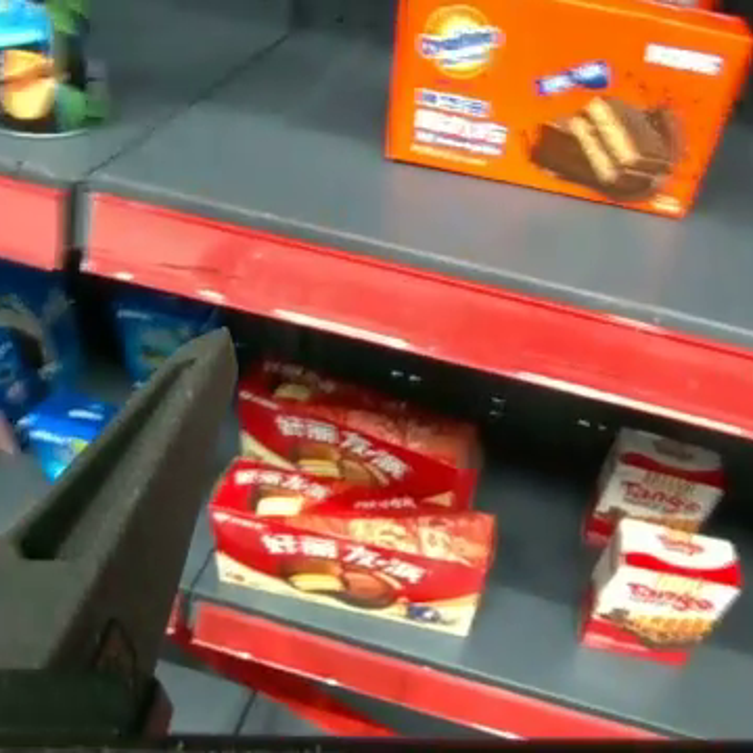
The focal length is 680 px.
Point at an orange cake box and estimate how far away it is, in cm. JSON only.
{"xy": [668, 576], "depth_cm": 55.7}
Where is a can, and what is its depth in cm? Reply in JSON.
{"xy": [21, 38], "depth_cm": 32.9}
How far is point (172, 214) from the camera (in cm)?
32.8
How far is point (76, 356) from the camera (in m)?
0.73
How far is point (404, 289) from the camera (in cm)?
32.1
